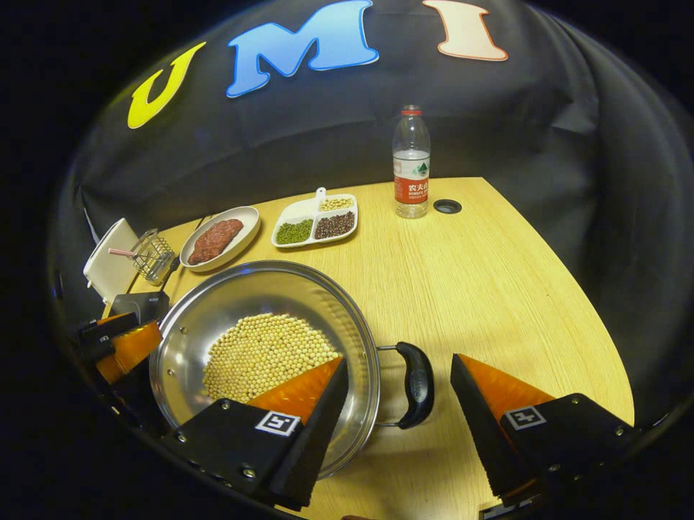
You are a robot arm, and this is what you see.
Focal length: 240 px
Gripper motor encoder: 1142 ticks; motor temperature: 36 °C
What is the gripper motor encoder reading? 1142 ticks
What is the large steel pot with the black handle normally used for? Cooking food
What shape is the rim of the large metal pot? Round
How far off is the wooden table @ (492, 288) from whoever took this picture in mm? 244 mm.
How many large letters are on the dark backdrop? There are three large letters on the backdrop.
